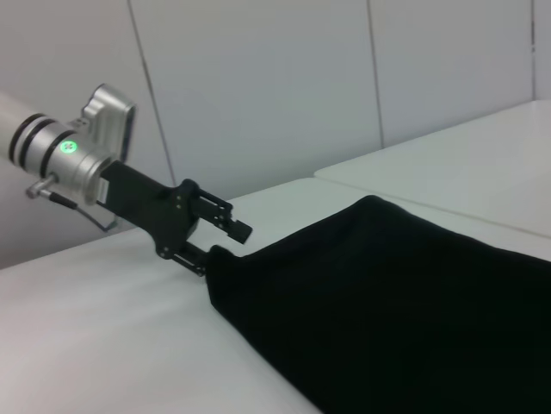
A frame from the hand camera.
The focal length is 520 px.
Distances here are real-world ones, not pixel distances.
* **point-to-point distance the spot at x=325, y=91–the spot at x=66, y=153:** 0.509 m
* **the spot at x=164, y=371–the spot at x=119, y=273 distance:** 0.228 m
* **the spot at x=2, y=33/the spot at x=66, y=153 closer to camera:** the spot at x=66, y=153
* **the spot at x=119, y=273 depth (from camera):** 0.593 m
